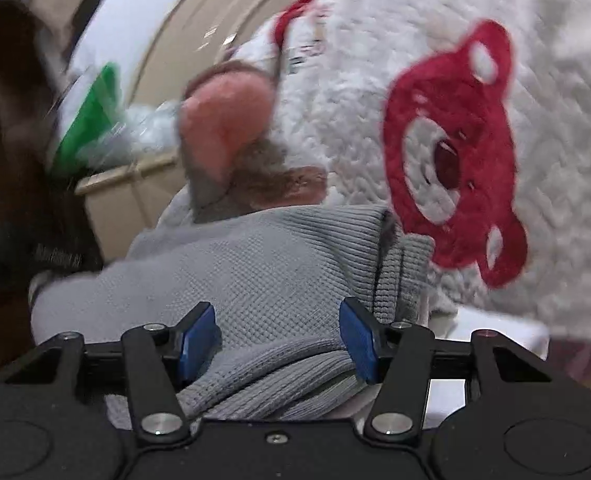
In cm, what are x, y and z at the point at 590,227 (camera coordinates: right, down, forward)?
(25.2, -0.7, 26.0)

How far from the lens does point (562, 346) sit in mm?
291

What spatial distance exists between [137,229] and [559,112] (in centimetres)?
72.5

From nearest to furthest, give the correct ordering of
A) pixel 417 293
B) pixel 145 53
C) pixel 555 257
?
1. pixel 417 293
2. pixel 555 257
3. pixel 145 53

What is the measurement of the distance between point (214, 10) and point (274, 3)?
18.6 centimetres

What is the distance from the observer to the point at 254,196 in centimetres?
40.5

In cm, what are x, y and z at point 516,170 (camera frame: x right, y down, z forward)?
(20.5, -6.2, 31.2)

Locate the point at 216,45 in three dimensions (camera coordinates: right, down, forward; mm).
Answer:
(-221, -553, 989)

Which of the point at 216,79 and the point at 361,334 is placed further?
the point at 216,79

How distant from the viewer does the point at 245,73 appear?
33.8cm

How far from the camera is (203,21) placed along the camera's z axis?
0.959m

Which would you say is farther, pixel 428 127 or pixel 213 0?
pixel 213 0

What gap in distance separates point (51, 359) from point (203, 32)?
110.3 centimetres

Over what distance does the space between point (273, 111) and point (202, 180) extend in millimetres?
118

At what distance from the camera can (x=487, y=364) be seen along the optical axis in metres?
0.077

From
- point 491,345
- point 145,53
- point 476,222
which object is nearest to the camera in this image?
point 491,345

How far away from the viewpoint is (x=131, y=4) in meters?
0.886

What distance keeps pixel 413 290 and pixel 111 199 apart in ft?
2.213

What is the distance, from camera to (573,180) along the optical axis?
0.268 m

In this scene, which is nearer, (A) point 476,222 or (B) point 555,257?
(B) point 555,257

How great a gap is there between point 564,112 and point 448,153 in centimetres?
14.1

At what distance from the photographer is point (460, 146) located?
1.200 feet

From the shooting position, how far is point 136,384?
67mm
